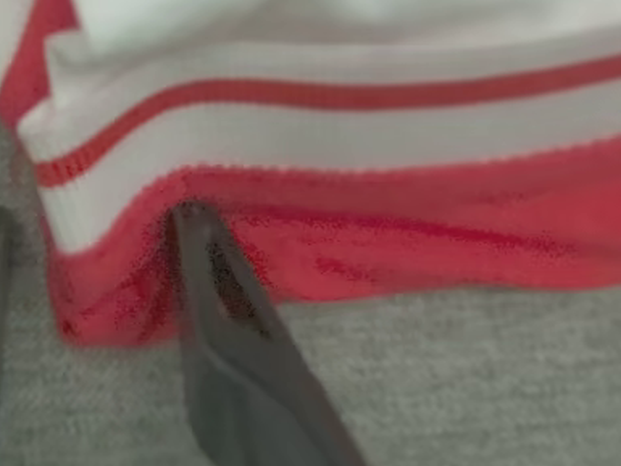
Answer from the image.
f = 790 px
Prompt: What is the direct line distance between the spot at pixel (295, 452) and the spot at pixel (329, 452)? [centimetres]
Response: 0.3 centimetres

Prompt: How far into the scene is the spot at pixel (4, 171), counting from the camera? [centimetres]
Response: 8.5 centimetres

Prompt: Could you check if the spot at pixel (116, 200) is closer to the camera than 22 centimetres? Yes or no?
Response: yes

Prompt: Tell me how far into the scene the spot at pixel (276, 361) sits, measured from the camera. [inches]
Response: 3.1 inches

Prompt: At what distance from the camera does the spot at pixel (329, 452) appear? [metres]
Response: 0.072 metres

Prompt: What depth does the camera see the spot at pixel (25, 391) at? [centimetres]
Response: 8.5 centimetres

